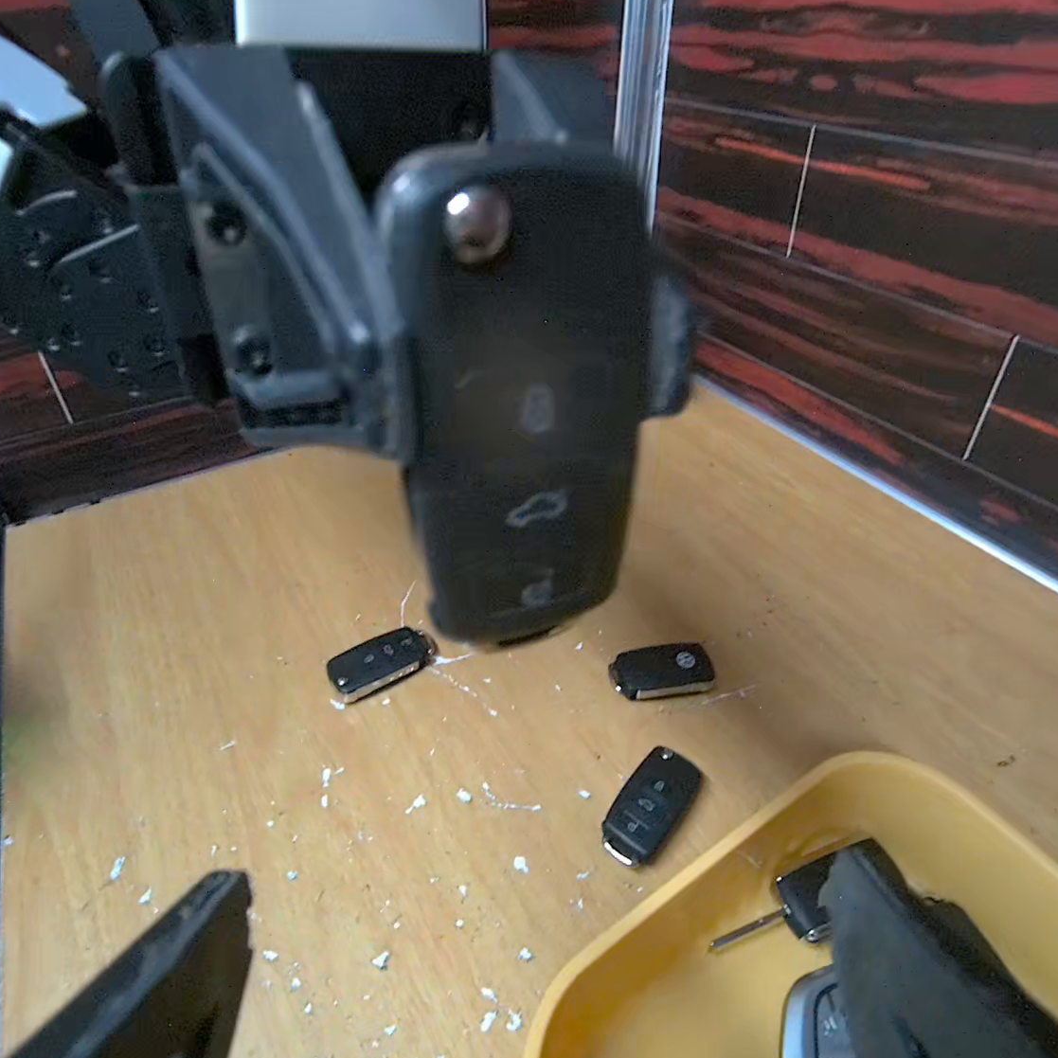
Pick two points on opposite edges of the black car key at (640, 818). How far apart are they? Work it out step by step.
Physical size ≈ 6.7 cm
Edge pixels: (614, 856), (683, 758)
Apparent size = √((683 - 614)² + (856 - 758)²) = 120 px
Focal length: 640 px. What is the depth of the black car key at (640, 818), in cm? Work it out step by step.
Distance = focal length · physical size / apparent size = 640 · 6.7 / 120 = 35.7 cm
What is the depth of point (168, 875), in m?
0.336
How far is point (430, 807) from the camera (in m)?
0.366
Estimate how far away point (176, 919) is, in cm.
8.5
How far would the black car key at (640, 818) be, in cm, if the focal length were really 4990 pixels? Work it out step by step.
Distance = focal length · physical size / apparent size = 4990 · 6.7 / 120 = 278.6 cm
